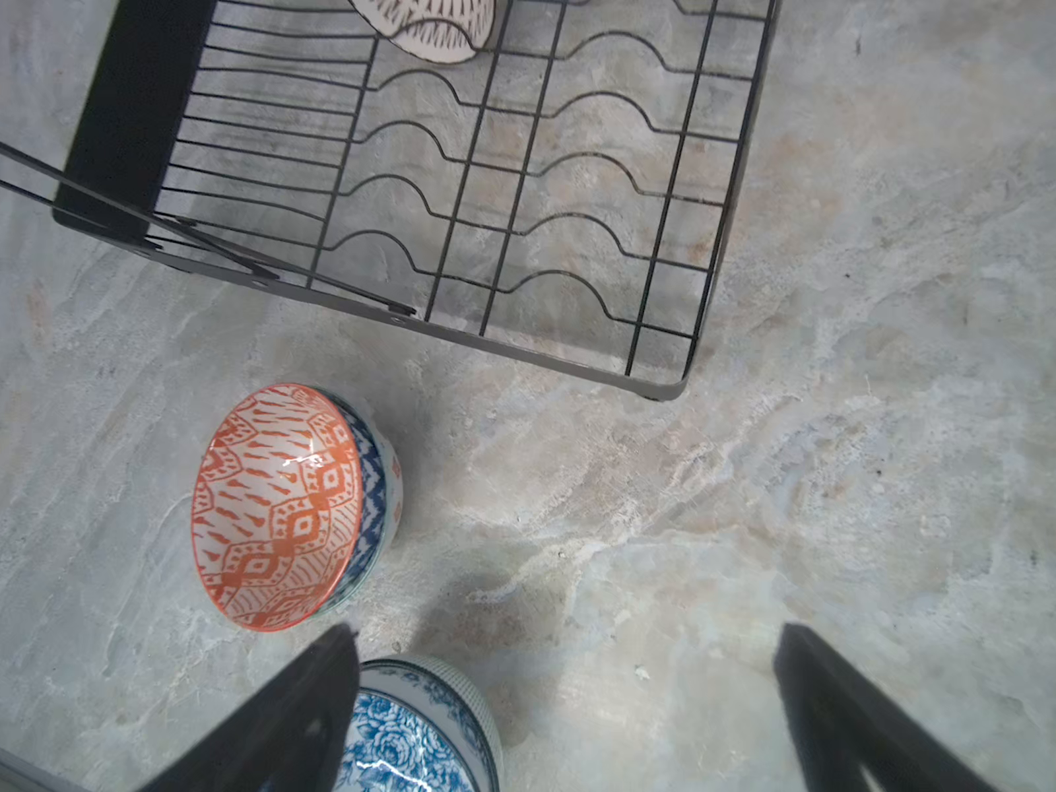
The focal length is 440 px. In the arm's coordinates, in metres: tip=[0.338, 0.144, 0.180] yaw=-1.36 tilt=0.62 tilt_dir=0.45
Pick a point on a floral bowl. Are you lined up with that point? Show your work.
Floral bowl: at (406, 740)
Where the gripper would land if lowered straight down: (626, 530)
Offset right in the image ≈ -0.088 m
Offset up in the image ≈ -0.073 m
Image right, in the arm's axes = (cos(yaw), sin(yaw)) = (cos(-1.36), sin(-1.36)) = (0.209, -0.978)
Image up, in the arm's axes = (-sin(yaw), cos(yaw)) = (0.978, 0.209)
Move = offset right × image right + offset up × image up = -0.088 × (0.209, -0.978) + (-0.073) × (0.978, 0.209) = (-0.090, 0.071) m
Goal = tip + move = (0.338, 0.144) + (-0.090, 0.071) = (0.248, 0.215) m
Length of the move = √((-0.090)² + 0.071²) = 0.115 m
Lined up (within 0.02 m)? 0.115 ≥ 0.02, so no
